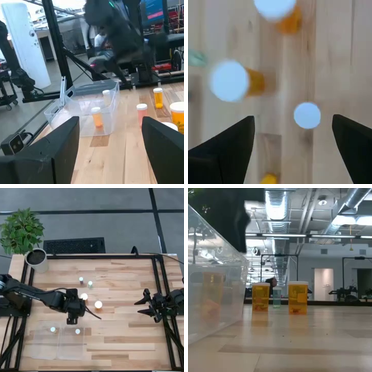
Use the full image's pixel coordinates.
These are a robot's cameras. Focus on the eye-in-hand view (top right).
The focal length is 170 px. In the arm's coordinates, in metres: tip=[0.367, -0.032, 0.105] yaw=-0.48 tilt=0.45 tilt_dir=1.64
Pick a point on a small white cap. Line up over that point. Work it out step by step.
Small white cap: pixel (307, 115)
Where the gripper would land: (301, 114)
Error right in the image: about 0.005 m
Error up in the image: about -0.001 m
Image right, in the arm's axes = (cos(yaw), sin(yaw)) = (cos(-0.48), sin(-0.48)) = (0.887, -0.462)
Image up, in the arm's axes = (-sin(yaw), cos(yaw)) = (0.462, 0.887)
Move = error right * image right + error up * image up = 0.005 * (0.887, -0.462) + (-0.001) * (0.462, 0.887) = (0.004, -0.003) m
Target = tip + move = (0.367, -0.032) + (0.004, -0.003) = (0.371, -0.035) m
Distance to move = sqrt(0.004^2 + (-0.003)^2) = 0.005 m
Lined up already (within 0.02 m)? 0.005 < 0.02, so yes
